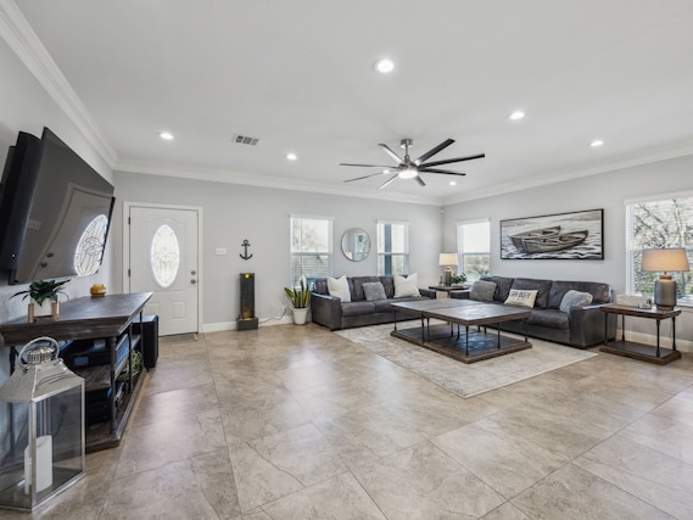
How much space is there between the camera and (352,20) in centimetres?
208

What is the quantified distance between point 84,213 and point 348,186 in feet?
14.7

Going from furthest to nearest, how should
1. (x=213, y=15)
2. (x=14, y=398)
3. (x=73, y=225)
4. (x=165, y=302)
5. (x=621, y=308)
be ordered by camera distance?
(x=165, y=302)
(x=621, y=308)
(x=73, y=225)
(x=213, y=15)
(x=14, y=398)

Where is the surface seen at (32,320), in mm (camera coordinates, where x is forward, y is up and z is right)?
(2096, -368, -1890)

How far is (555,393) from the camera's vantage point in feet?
9.46

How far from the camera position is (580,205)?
519 centimetres

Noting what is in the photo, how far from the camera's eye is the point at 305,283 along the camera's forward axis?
633cm

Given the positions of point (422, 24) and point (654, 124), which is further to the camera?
point (654, 124)

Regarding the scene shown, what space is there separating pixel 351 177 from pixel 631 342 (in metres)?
4.91

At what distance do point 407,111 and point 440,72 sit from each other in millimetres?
690

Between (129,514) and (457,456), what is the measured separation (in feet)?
5.85

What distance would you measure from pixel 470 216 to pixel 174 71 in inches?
240

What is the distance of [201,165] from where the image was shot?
5351 millimetres

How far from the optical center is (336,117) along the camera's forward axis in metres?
3.49

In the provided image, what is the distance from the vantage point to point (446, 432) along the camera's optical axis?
7.55 feet

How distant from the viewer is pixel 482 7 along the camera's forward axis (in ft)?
6.36

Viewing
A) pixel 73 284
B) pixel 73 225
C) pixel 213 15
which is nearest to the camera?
pixel 213 15

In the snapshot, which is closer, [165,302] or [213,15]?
[213,15]

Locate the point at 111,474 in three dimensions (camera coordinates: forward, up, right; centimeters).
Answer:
(199, -124, -135)

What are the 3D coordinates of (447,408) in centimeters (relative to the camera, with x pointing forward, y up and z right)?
(267, -121, 83)

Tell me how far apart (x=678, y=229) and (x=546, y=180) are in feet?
6.48

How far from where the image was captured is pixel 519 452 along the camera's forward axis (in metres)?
2.05

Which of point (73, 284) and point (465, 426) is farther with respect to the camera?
point (73, 284)
